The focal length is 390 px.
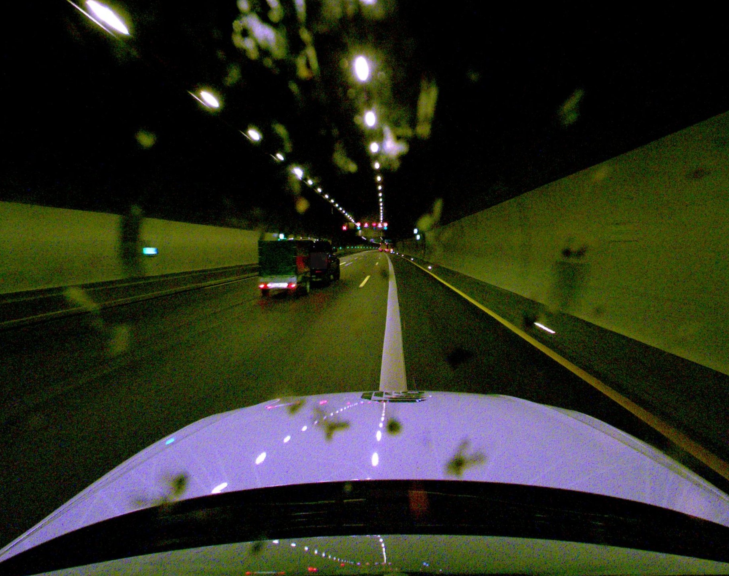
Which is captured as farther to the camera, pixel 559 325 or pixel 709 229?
pixel 559 325

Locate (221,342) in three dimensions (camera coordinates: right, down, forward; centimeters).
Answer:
(-228, 84, 657)

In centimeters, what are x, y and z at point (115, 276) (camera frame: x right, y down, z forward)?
(-1117, -57, 1835)

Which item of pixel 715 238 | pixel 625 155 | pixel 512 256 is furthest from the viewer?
pixel 512 256

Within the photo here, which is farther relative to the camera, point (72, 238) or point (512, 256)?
point (72, 238)

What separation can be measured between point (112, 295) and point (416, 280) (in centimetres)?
1132

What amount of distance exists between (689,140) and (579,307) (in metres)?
4.00

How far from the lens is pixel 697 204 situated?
15.5 feet

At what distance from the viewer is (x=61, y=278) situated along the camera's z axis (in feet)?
51.1

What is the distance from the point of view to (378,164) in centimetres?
2631

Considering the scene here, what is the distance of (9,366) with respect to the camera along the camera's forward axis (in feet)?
17.9

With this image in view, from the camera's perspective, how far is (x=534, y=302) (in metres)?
10.1

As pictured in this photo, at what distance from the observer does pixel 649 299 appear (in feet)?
18.9

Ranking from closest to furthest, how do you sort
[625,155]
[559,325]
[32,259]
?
1. [625,155]
2. [559,325]
3. [32,259]

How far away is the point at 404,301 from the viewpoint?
35.8ft

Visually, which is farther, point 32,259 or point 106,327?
point 32,259

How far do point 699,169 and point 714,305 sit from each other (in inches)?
66.8

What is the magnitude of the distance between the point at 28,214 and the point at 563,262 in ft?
56.7

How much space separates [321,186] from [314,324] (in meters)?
33.2

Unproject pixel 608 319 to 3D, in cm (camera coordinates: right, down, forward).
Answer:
(436, 55, 676)

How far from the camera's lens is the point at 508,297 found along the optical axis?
1098cm

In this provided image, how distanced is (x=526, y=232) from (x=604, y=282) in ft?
14.7

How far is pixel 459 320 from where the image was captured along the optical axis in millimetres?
8080
